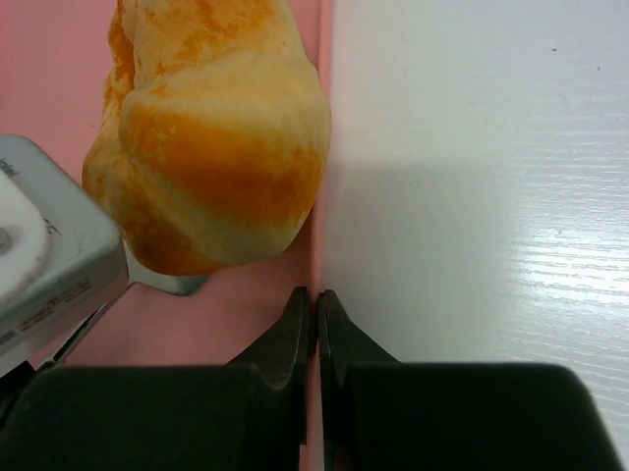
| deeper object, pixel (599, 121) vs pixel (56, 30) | Pixel (56, 30) |
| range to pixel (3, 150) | 83 mm |
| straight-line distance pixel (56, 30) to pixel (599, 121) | 258 mm |
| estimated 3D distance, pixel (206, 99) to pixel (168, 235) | 39 mm |
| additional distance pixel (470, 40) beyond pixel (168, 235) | 28 mm |
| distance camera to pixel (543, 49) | 129 mm |
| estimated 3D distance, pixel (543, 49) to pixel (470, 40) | 24 mm |
